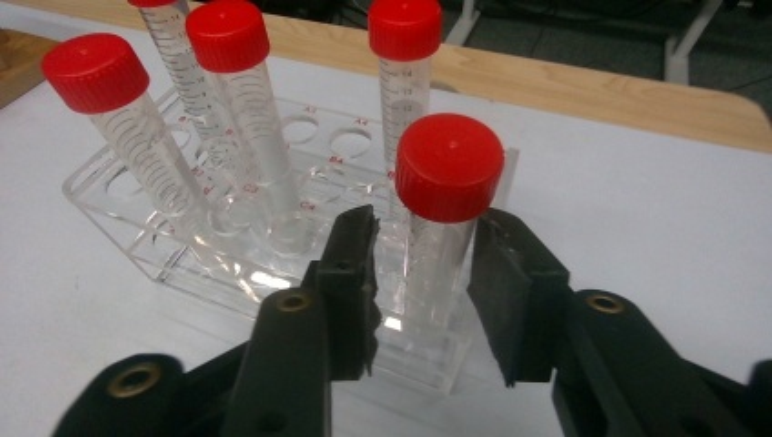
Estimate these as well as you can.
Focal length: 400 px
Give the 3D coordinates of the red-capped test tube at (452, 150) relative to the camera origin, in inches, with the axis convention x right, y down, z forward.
0.4, -0.4, 2.4

